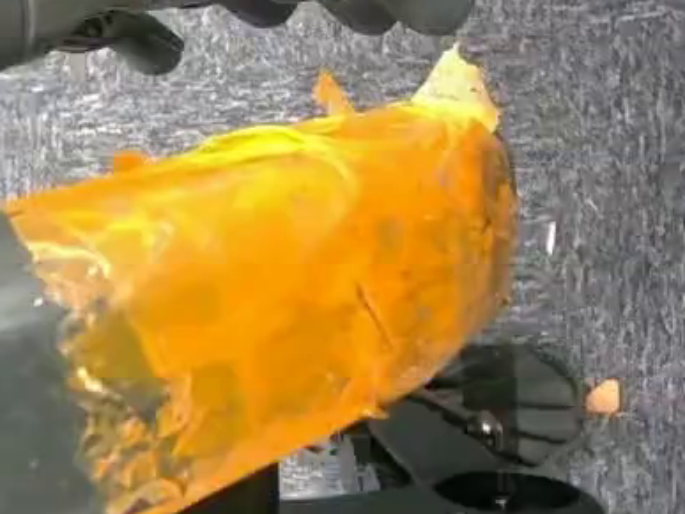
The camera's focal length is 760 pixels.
Does pixel (588, 186) lie beyond 300mm of the camera? Yes or no?
Yes.
Does pixel (464, 373) lie beyond 2000mm of the camera? Yes or no?
No.
Does pixel (23, 153) lie beyond 2000mm of the camera? Yes or no?
No.
Does pixel (684, 117) lie beyond 1000mm of the camera? Yes or no?
No.
Does pixel (512, 66) lie beyond 1400mm of the camera? Yes or no?
No.
Does pixel (508, 4) lie beyond 1000mm of the camera? Yes or no?
No.
Need depth of pixel (606, 481) from the camera. [mm] Digits only.
645
Could you work out the distance between pixel (606, 481) and pixel (684, 117)? [mm] Digits only.
299
